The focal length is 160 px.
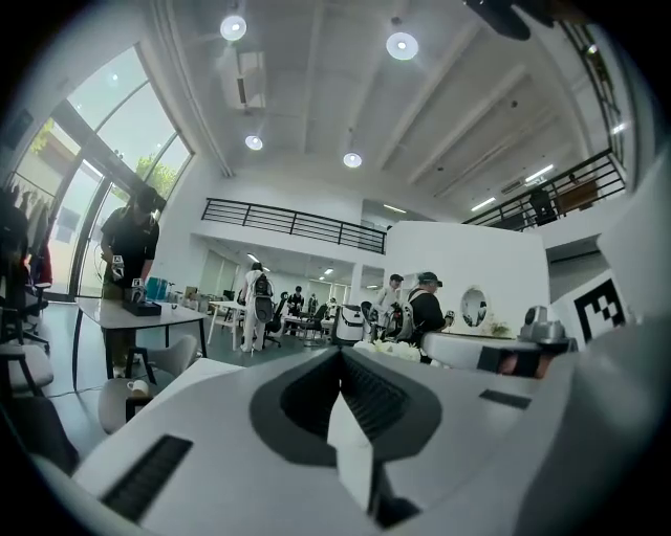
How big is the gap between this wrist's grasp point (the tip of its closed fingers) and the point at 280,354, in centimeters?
311.3

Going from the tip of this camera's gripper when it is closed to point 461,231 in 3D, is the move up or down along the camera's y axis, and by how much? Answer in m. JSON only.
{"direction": "up", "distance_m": 0.703}

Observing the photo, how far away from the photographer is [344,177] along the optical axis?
5402 mm

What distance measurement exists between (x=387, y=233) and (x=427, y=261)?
2.089 m

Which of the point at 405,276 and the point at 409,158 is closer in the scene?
the point at 405,276

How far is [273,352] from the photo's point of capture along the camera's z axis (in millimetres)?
2653

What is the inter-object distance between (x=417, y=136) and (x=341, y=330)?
20.664ft

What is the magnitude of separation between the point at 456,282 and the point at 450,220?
5.378 metres

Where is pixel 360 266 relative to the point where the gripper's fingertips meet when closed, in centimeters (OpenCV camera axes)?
(73.5, -12.7, 464.2)

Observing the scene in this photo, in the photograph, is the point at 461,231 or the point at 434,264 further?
the point at 434,264

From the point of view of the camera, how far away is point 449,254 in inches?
100.06

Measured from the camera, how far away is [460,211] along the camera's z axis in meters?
6.218

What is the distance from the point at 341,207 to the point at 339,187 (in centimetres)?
83.4

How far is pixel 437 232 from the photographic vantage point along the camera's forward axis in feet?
9.421

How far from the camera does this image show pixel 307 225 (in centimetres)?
484.8

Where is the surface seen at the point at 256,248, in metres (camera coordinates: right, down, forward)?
(-2.532, -0.649, 4.737)

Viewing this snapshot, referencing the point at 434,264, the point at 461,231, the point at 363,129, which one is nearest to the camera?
the point at 461,231

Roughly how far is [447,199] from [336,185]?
16.784ft

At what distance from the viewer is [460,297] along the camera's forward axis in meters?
2.184

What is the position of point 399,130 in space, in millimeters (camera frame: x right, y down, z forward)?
(1952, -4219, 3696)

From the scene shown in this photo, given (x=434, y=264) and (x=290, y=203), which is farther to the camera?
(x=290, y=203)

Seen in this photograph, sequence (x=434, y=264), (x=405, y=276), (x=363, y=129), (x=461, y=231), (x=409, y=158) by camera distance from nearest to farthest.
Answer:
1. (x=461, y=231)
2. (x=434, y=264)
3. (x=405, y=276)
4. (x=363, y=129)
5. (x=409, y=158)

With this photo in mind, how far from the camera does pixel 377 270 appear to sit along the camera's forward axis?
5097 millimetres

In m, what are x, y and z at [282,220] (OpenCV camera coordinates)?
(-1.671, -1.535, 4.740)

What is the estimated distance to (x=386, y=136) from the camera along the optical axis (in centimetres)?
417.3

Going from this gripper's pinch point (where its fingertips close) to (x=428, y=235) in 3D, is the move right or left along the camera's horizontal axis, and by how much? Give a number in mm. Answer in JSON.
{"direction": "right", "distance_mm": 2015}

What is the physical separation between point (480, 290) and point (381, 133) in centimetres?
527.1
